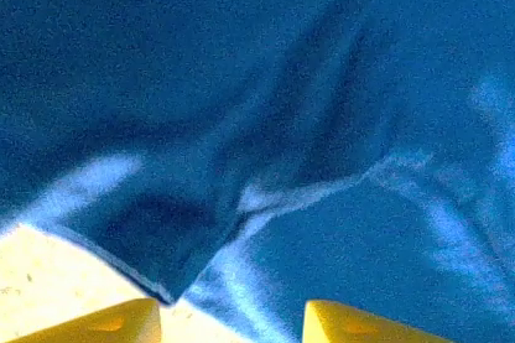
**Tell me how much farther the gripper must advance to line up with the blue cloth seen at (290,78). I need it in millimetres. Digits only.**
71

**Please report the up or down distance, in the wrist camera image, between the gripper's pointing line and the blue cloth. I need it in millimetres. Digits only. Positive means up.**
+25

